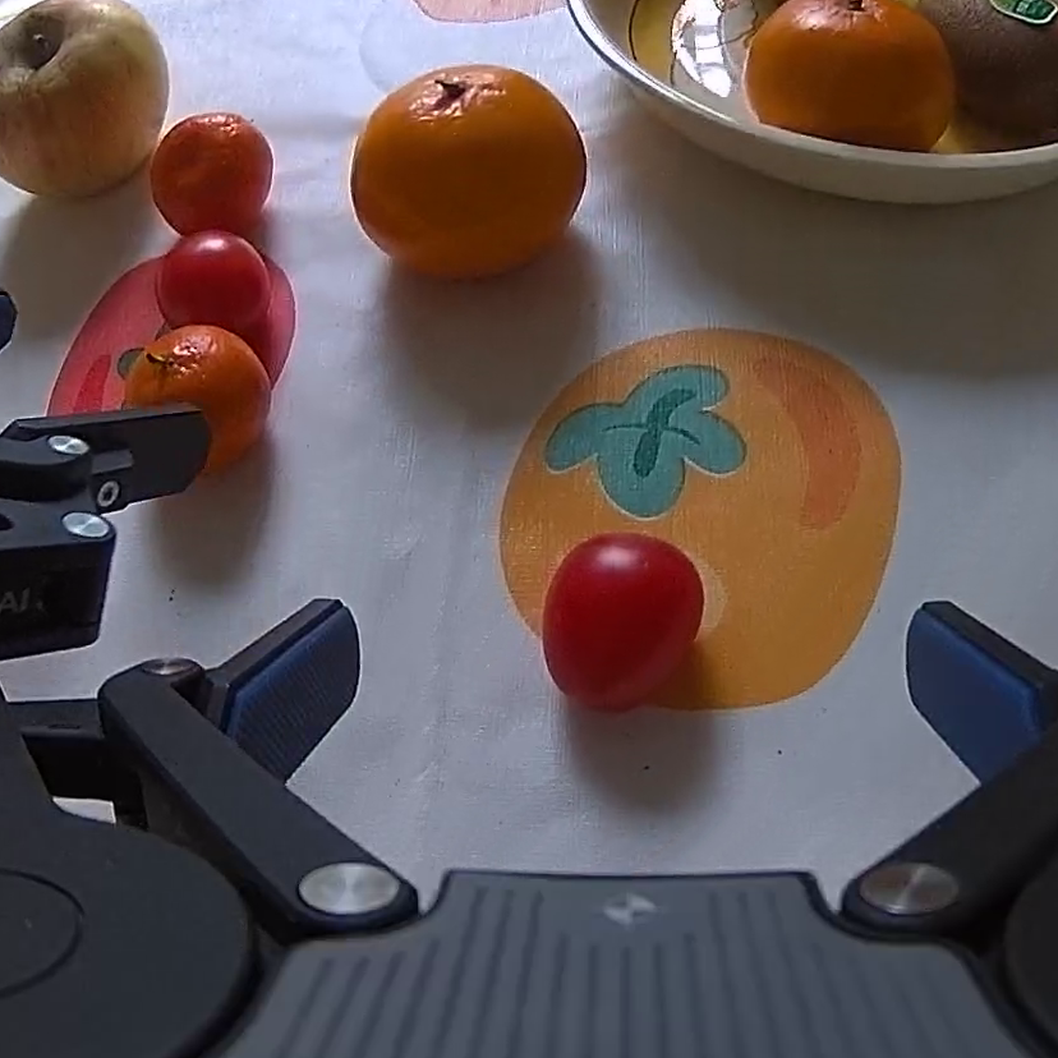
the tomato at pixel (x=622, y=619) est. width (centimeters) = 3.0
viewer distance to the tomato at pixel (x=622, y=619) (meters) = 0.174
